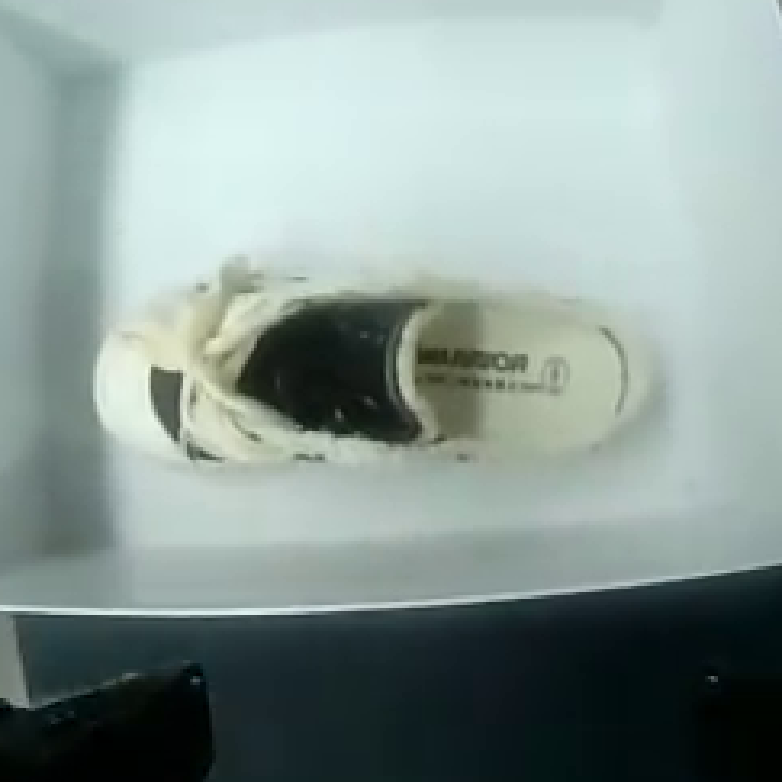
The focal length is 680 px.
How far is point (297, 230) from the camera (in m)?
0.34
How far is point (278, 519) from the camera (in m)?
0.34
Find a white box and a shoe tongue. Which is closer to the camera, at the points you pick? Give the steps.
White box: pixel (503, 69), depth ~ 33.9 cm
Shoe tongue: pixel (333, 365), depth ~ 27.1 cm
Comparison: 27.1 < 33.9
Closer to the camera: shoe tongue
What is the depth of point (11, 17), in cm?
25.4
